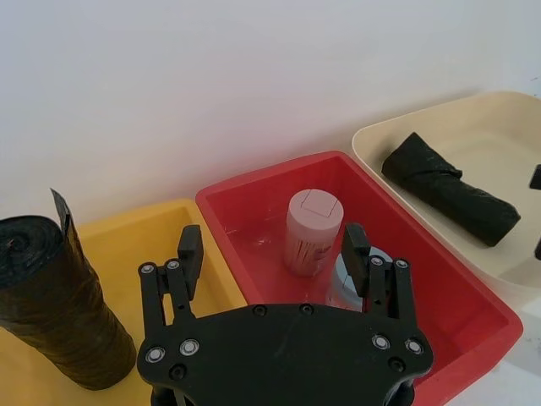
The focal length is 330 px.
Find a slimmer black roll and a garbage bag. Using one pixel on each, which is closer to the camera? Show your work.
Slimmer black roll: pixel (59, 305), depth ≈ 17.0 cm
Garbage bag: pixel (448, 189), depth ≈ 43.3 cm
Comparison: 17.0 < 43.3
Closer: slimmer black roll
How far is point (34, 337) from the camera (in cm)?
17.8
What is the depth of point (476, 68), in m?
0.519
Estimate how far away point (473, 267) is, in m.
0.292
